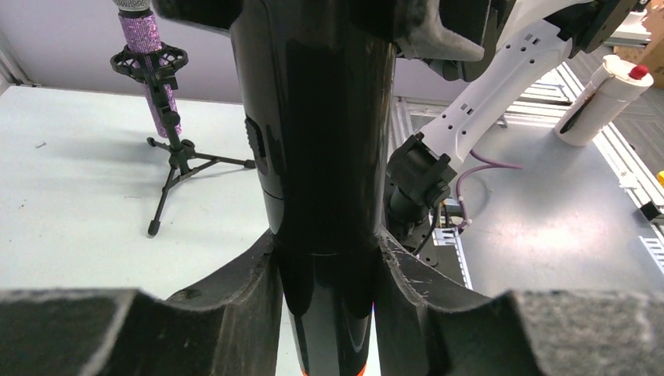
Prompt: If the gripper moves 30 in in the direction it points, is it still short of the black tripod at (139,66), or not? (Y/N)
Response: N.

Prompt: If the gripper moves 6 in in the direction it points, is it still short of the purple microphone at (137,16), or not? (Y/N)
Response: Y.

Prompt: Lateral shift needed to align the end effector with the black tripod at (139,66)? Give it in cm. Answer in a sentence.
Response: The TCP must translate sideways to align with the black tripod at (139,66), by 25.8 cm to the left.

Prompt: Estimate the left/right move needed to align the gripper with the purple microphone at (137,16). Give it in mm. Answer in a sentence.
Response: The lateral move that lines the hand up with the purple microphone at (137,16) is 241 mm to the left.

